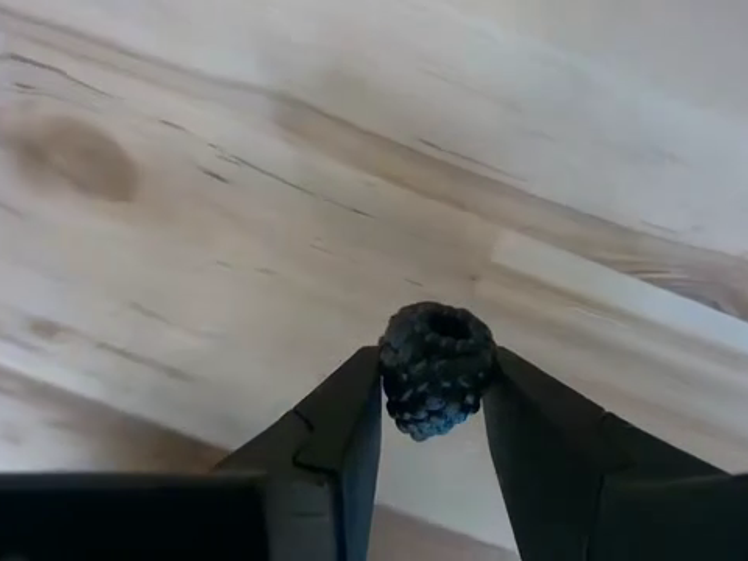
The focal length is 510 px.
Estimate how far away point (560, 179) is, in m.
0.121
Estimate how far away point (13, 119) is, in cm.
12.1
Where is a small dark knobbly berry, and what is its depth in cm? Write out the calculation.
Position in the image: (437, 370)
Edges: (426, 301), (451, 427)
Span in pixels = √((451 − 426)² + (427 − 301)²) = 128 px
Physical span ≈ 2.5 cm
Depth = focal length × physical span / span in pixels = 510 × 2.5 / 128 = 10.0 cm
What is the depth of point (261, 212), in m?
0.124
